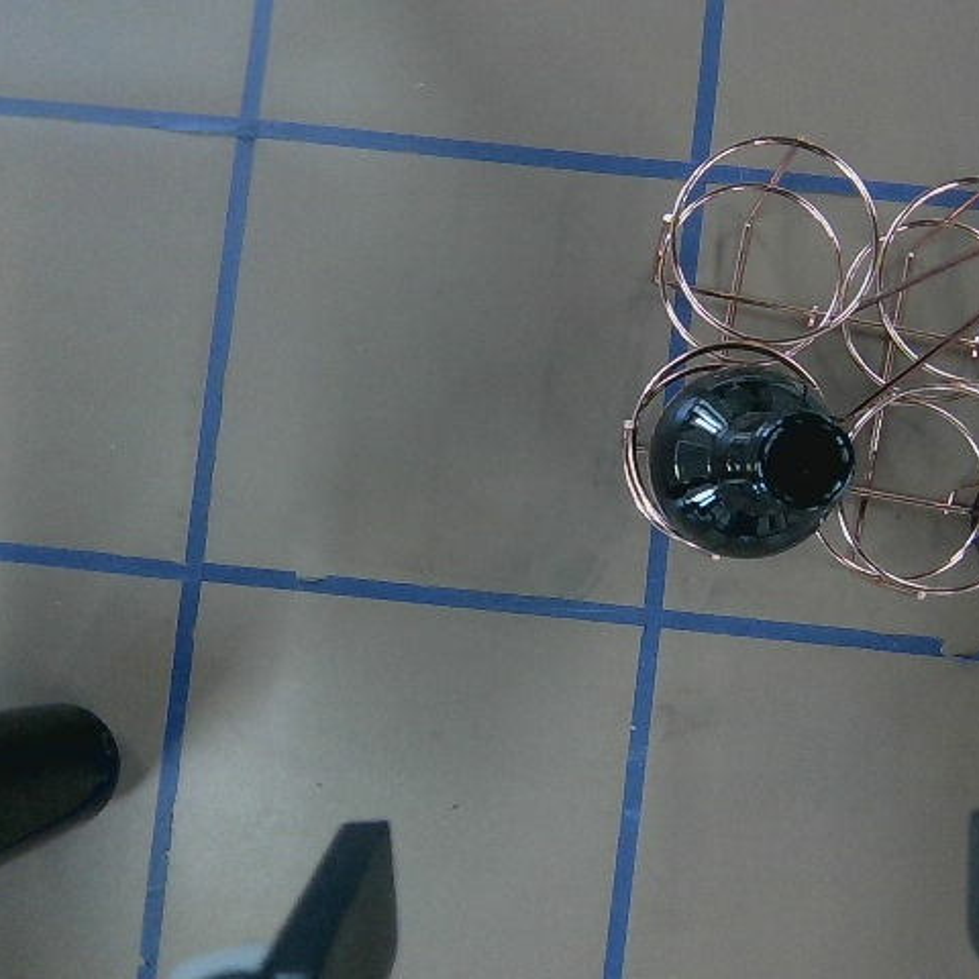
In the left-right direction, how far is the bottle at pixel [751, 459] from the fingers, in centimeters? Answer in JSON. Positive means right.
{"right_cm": 2.7}
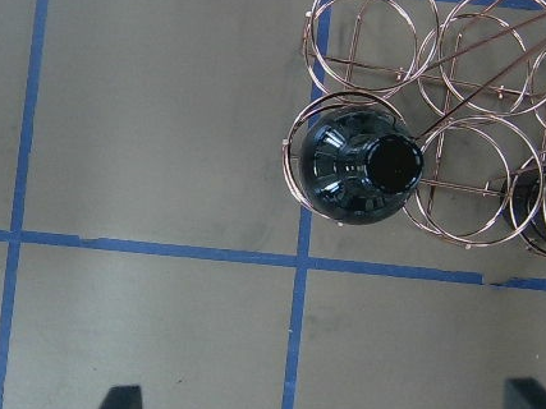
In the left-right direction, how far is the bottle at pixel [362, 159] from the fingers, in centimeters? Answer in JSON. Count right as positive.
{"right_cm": 2.5}
